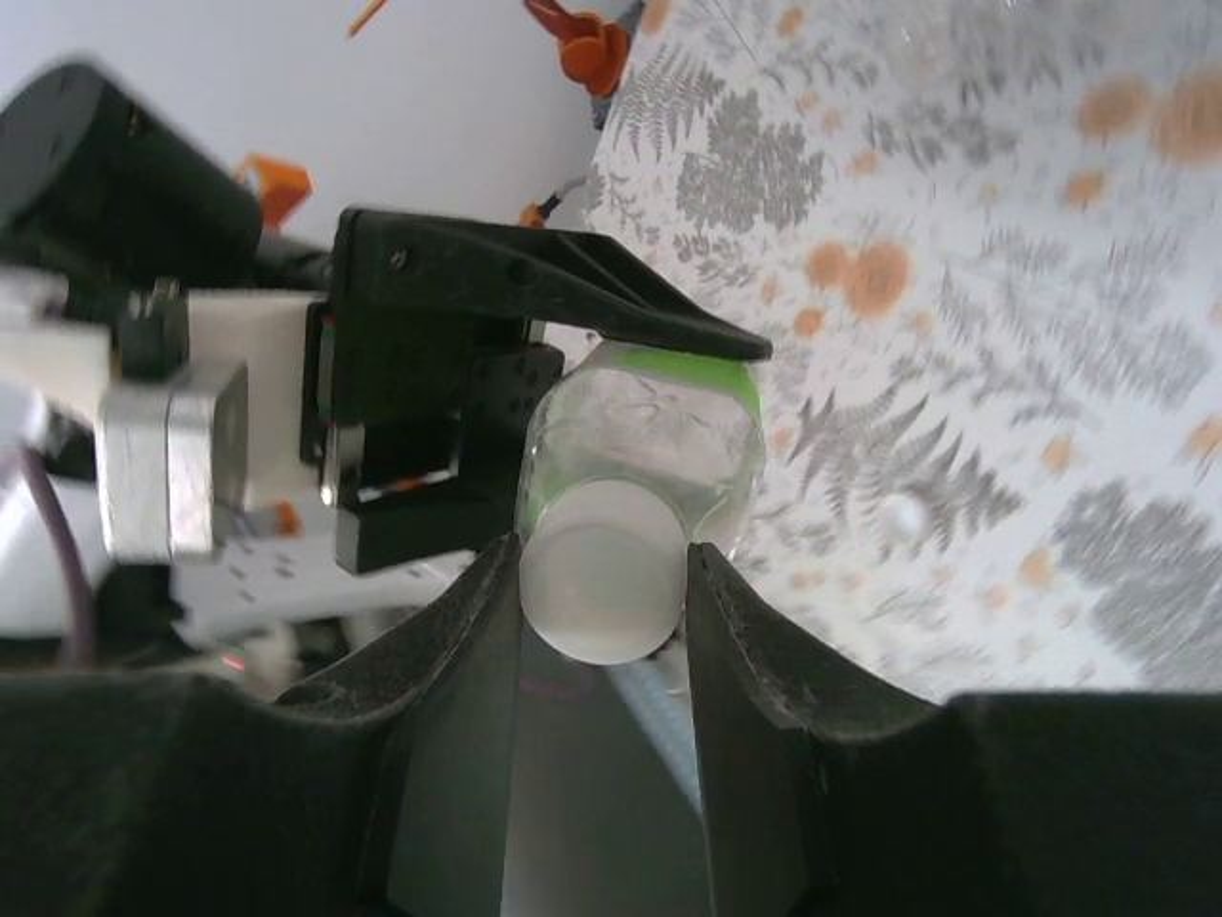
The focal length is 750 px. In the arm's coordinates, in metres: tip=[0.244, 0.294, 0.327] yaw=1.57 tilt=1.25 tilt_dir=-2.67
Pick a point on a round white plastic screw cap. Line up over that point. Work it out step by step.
Round white plastic screw cap: pixel (600, 570)
Spot straight below the gripper: (1172, 558)
Gap right in the image ≈ 0.012 m (measured in the arm's xy plane; from this camera angle, the point appears left of the landing spot)
Gap up in the image ≈ -0.004 m
Image right, in the arm's axes = (cos(yaw), sin(yaw)) = (cos(1.57), sin(1.57)) = (0.001, 1.000)
Image up, in the arm's axes = (-sin(yaw), cos(yaw)) = (-1.000, 0.001)
Move = gap right · image right + gap up · image up = 0.012 · (0.001, 1.000) + (-0.004) · (-1.000, 0.001) = (0.004, 0.012) m
Target = tip + move = (0.244, 0.294) + (0.004, 0.012) = (0.248, 0.306) m
Length of the move = √(0.004² + 0.012²) = 0.013 m
Lined up already (within 0.02 m)? 0.013 < 0.02, so yes
